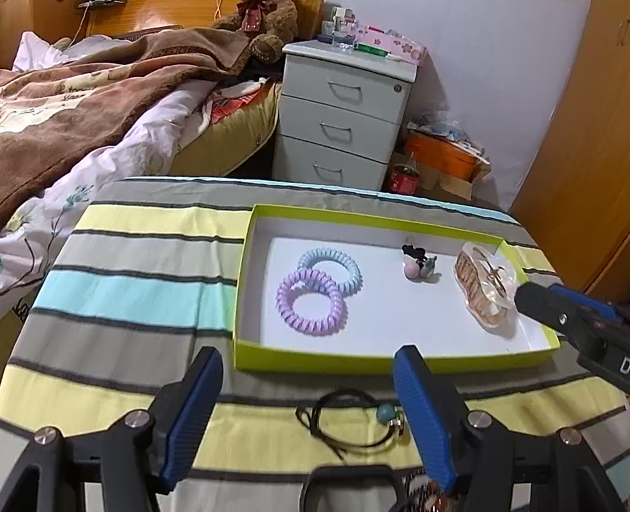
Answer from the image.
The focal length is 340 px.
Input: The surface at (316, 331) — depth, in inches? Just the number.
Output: 9.5
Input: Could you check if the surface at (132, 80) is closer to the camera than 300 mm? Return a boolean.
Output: False
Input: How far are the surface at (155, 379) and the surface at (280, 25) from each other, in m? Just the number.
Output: 1.127
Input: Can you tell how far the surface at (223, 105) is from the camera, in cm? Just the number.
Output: 85.4
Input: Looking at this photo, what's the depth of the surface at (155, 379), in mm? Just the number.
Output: 194
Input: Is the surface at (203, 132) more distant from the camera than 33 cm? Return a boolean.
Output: True
